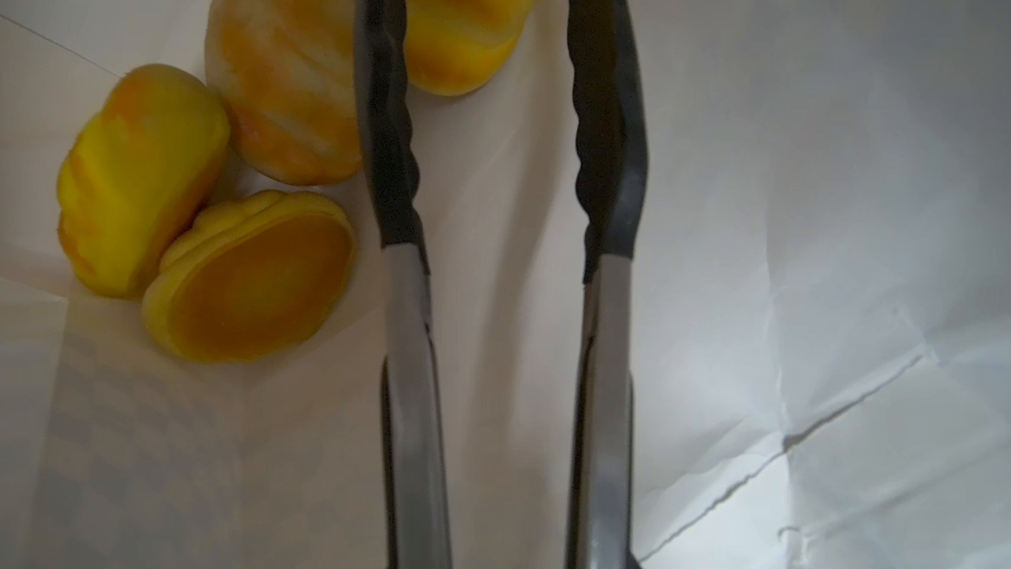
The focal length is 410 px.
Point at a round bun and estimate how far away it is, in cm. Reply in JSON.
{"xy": [286, 75], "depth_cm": 18.3}
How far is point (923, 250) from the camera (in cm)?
14.8
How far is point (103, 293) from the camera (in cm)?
20.6
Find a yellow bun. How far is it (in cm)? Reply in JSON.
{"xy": [142, 177], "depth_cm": 18.0}
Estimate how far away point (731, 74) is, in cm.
16.0
